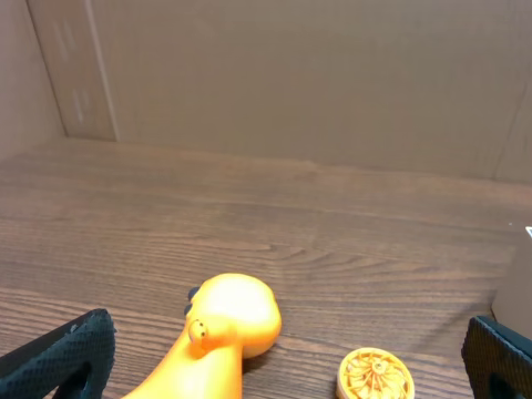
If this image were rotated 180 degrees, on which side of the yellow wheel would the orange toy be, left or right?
right
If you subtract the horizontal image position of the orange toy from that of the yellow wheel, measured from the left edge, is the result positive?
yes
